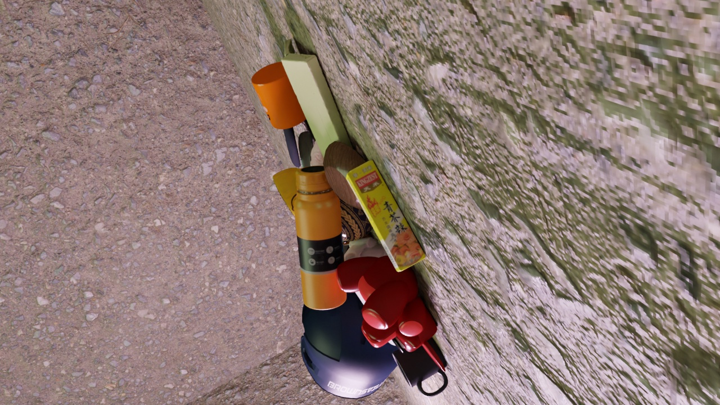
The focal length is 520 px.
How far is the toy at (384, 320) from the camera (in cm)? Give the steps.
Edges: (384, 256), (441, 370)
True span across the line of sight ≈ 20.4 cm
Span in pixels = sqrt((441 - 384)^2 + (370 - 256)^2) = 127 px
Distance = focal length * true span / span in pixels = 520 * 20.4 / 127 = 83.5 cm
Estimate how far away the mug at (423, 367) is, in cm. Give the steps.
Edges: (401, 348), (426, 395)
True span across the line of sight ≈ 10.0 cm
Span in pixels = sqrt((426 - 401)^2 + (395 - 348)^2) = 53 px
Distance = focal length * true span / span in pixels = 520 * 10.0 / 53 = 98.1 cm
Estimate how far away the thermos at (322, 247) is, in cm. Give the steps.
Edges: (311, 167), (328, 310)
True span across the line of sight ≈ 24.0 cm
Span in pixels = sqrt((328 - 311)^2 + (310 - 167)^2) = 144 px
Distance = focal length * true span / span in pixels = 520 * 24.0 / 144 = 86.7 cm
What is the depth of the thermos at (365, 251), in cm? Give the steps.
Edges: (381, 244), (357, 296)
True span across the line of sight ≈ 10.7 cm
Span in pixels = sqrt((381 - 357)^2 + (296 - 244)^2) = 57 px
Distance = focal length * true span / span in pixels = 520 * 10.7 / 57 = 97.6 cm
